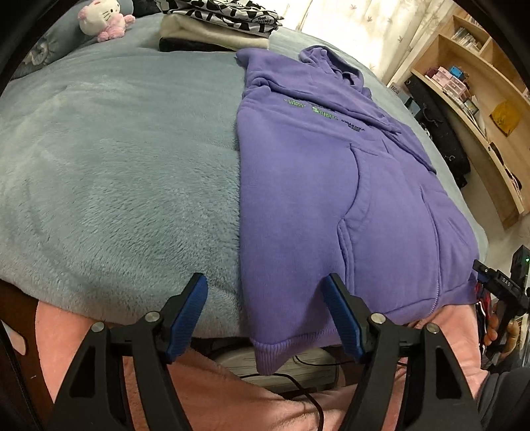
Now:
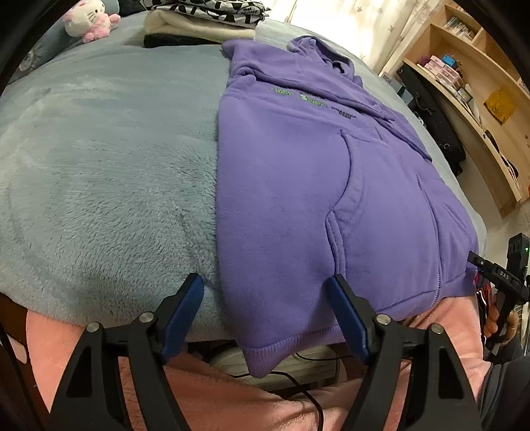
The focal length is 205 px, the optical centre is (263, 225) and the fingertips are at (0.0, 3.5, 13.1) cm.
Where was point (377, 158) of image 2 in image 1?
[383, 171]
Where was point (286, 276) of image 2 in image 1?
[302, 276]
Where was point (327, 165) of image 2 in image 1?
[337, 177]
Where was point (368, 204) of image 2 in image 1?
[374, 214]
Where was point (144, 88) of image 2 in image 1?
[163, 93]
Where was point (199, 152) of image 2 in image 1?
[221, 160]
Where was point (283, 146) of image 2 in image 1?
[298, 158]
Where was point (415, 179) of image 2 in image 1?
[418, 191]
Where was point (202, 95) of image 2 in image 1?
[219, 104]
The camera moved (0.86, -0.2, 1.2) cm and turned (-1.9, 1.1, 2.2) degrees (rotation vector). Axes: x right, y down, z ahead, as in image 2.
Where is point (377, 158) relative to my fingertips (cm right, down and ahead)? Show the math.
Same point in image 1: (383, 171)
Lens distortion: too large to triangulate
Depth ≈ 18.5 cm
Right of the camera ≈ 12.1 cm
Down from the camera ≈ -7.1 cm
From the fingertips = (right, down, depth) - fingertips = (12.1, -7.1, 18.5) - (0.0, 3.5, 13.1) = (12.1, -10.6, 5.4) cm
Between the fingers? no
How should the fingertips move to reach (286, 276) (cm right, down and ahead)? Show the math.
Same point in image 1: (302, 276)
Lens distortion: too large to triangulate
Depth ≈ 10.4 cm
Right of the camera = (x - centre x) × depth / focal length = (286 - 263) × 10.4 / 205 = 1.2 cm
Down from the camera = (y - centre y) × depth / focal length = (276 - 225) × 10.4 / 205 = 2.6 cm
From the fingertips = (right, down, depth) - fingertips = (1.2, 2.6, 10.4) - (0.0, 3.5, 13.1) = (1.2, -0.9, -2.7) cm
Between the fingers? maybe
